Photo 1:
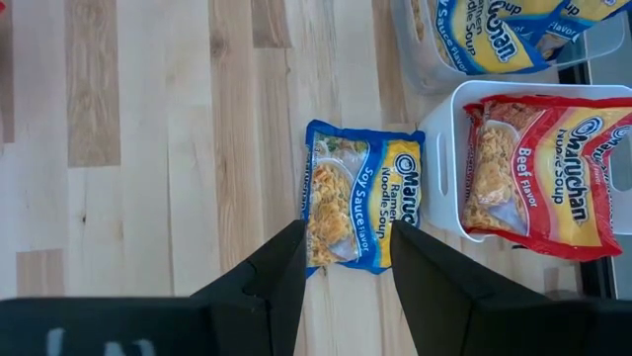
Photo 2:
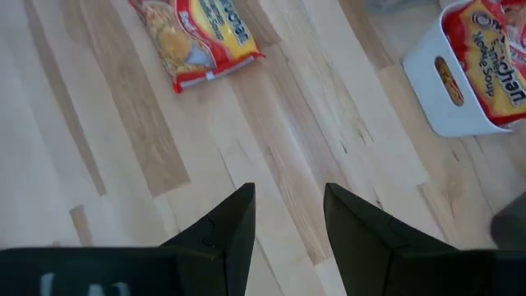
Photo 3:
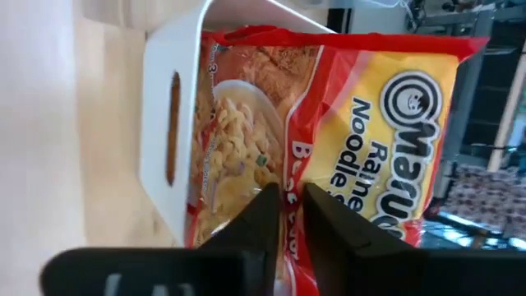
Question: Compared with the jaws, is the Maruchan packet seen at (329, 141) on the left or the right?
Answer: Right

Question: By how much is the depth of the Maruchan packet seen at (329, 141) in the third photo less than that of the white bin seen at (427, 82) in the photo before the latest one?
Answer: 20.8cm

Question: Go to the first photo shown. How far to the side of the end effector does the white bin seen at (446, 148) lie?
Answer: 10.1cm to the right

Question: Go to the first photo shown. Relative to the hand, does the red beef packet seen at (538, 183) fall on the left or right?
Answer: Right

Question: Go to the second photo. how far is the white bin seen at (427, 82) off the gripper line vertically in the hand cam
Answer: 2.0cm up

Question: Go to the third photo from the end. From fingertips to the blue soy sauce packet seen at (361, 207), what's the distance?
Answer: Around 19.7cm

